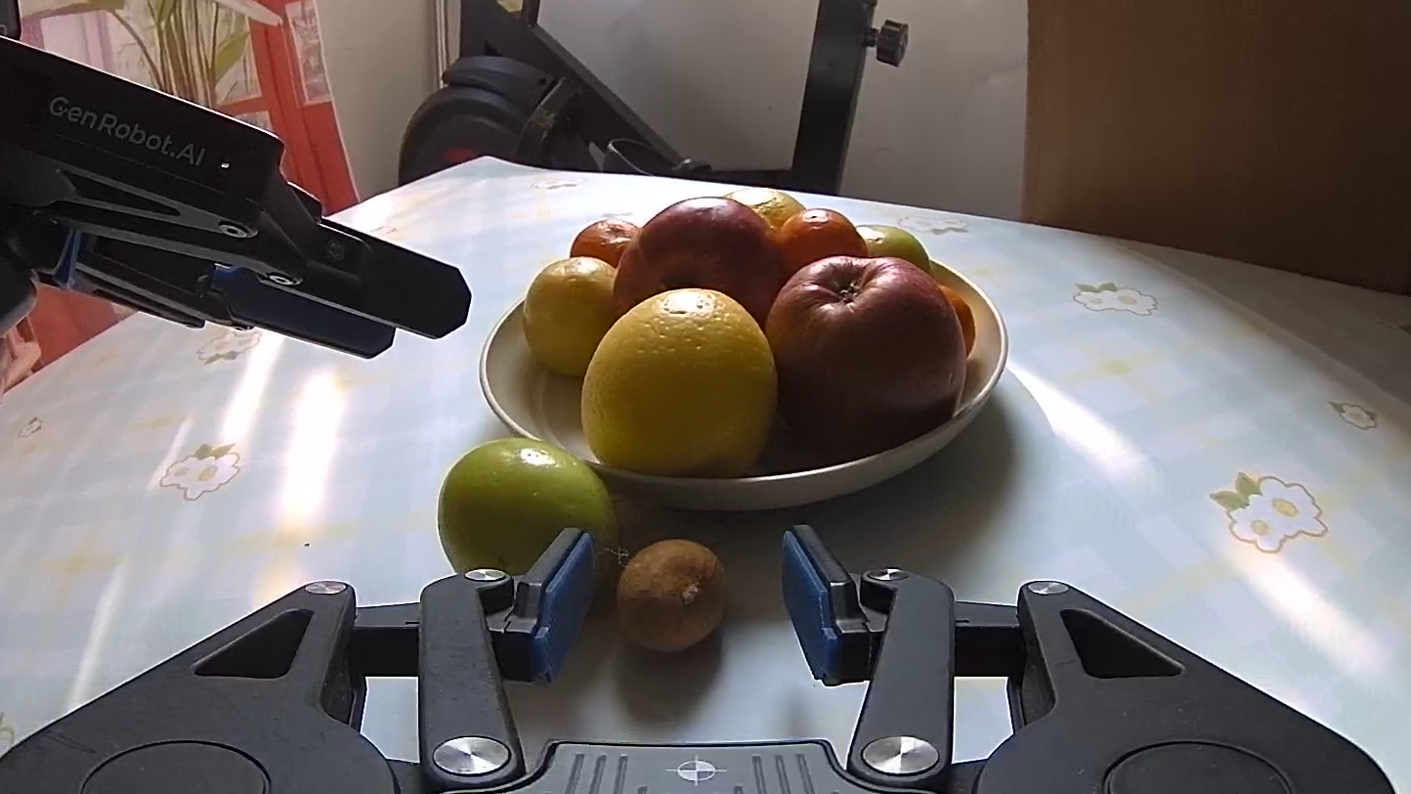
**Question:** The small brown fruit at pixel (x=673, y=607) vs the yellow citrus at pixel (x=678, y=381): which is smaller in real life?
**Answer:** The small brown fruit.

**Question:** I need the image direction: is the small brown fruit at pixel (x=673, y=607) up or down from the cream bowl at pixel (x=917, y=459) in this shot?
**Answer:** Down.

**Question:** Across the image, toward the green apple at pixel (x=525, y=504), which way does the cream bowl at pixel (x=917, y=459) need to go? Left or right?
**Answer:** Left.

